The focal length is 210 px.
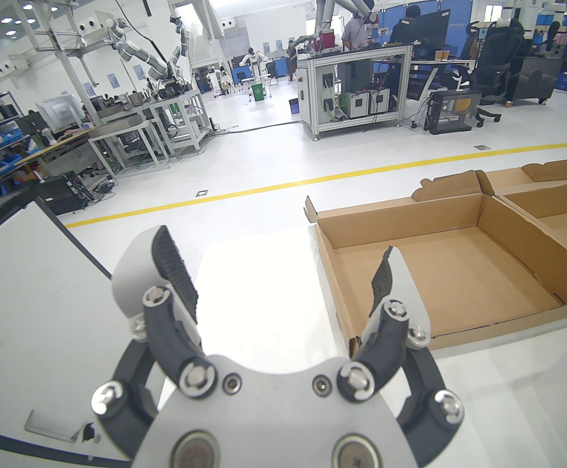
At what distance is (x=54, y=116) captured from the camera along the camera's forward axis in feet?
8.782

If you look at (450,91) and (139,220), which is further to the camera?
(450,91)

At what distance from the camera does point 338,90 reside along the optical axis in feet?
9.488

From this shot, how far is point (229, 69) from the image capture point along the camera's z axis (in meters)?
5.954

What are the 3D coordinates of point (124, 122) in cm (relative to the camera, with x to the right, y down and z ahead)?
(-221.1, -167.1, 294.5)

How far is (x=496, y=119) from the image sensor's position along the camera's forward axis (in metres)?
2.465

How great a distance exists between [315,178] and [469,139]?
6.017 feet

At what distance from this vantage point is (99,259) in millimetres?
1733

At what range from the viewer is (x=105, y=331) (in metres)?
0.463

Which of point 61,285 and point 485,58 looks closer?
point 61,285

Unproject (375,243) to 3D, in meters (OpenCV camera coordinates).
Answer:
(0.192, 0.013, 0.405)

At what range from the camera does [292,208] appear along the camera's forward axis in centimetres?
179.4

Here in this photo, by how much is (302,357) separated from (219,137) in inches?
168.53

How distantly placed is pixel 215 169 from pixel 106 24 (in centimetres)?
223.4

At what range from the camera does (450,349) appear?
0.244 m

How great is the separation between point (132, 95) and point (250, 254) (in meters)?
4.372

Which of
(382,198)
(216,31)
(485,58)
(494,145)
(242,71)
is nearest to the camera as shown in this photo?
(382,198)

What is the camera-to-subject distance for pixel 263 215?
1793 millimetres

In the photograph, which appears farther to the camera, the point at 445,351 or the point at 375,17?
the point at 375,17

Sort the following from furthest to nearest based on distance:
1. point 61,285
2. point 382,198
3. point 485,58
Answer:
1. point 485,58
2. point 382,198
3. point 61,285

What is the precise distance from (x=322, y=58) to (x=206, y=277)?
3027 millimetres

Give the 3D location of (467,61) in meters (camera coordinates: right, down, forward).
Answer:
(2.206, -2.021, 2.162)

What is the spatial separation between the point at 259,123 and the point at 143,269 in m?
4.531
